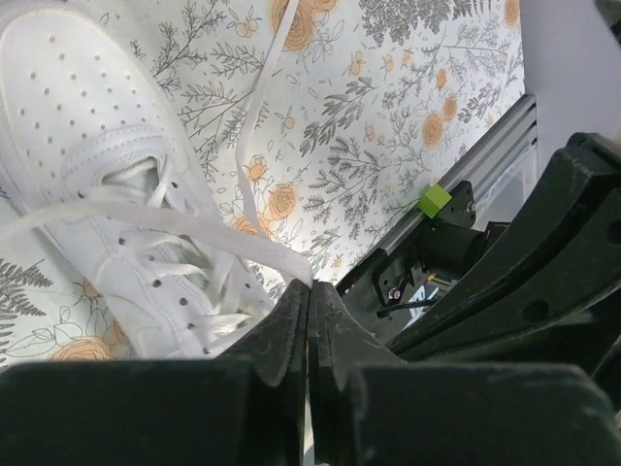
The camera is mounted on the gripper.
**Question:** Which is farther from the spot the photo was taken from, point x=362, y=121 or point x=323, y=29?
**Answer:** point x=362, y=121

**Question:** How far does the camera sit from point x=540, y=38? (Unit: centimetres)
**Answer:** 57.5

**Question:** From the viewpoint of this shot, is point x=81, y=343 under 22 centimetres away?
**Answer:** No.

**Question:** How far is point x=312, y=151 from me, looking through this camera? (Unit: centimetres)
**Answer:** 36.5

